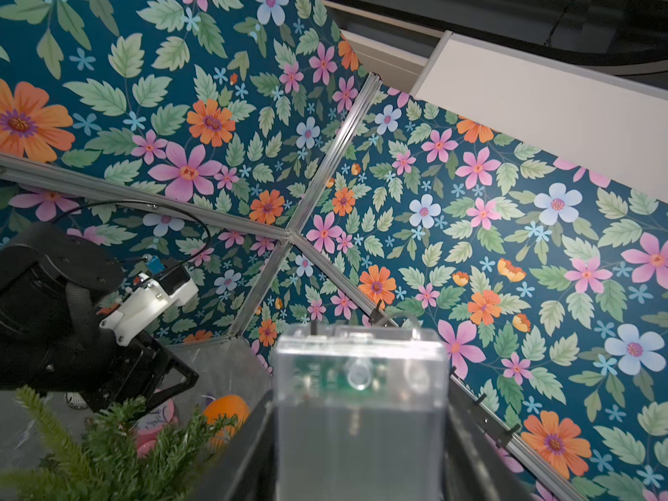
Is the surface at (x=95, y=355) more distant from the camera than 0.6 metres? (yes/no)
Answer:
no
camera to the surface at (x=181, y=145) distance pls
A rough figure will do.
Answer:
0.61 metres
Please tell me the depth of the surface at (x=343, y=262) as seen from the camera. A rough figure will do.
Answer:
0.87 metres
Is the surface at (x=551, y=244) less than 0.4 metres from the camera? (yes/no)
Answer:
no
Judging by depth only, is the surface at (x=282, y=264) nearer to the viewer than the surface at (x=150, y=477)? (yes/no)
Answer:
no
At what distance from the camera does the surface at (x=123, y=108) appear? A rough figure will do.
Answer:
0.51 metres
